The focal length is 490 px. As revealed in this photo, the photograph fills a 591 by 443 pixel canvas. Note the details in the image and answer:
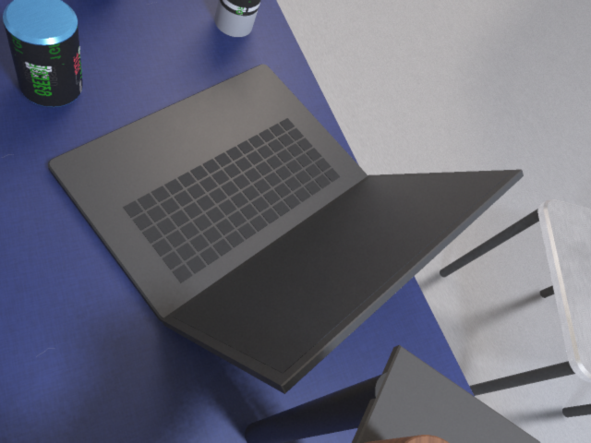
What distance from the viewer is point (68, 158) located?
1.800 ft

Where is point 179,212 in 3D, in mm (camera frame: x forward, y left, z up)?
(562, 135, 10)

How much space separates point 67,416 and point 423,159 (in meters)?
1.603

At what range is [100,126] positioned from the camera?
1.948ft

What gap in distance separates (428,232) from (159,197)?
0.301 meters

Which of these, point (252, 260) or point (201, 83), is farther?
point (201, 83)

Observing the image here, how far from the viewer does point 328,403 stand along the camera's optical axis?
0.303m

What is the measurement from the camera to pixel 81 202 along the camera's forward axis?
1.739 ft

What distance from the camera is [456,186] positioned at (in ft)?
1.754

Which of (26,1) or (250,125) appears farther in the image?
(250,125)

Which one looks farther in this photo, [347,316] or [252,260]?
[252,260]

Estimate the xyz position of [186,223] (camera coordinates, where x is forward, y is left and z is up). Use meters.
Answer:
(0.559, 0.127, -0.003)

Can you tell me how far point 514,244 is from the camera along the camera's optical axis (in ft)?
5.860

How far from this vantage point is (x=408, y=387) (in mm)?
255

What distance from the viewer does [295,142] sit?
666 mm

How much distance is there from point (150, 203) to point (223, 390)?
0.224 m

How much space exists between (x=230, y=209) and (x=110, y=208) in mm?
139
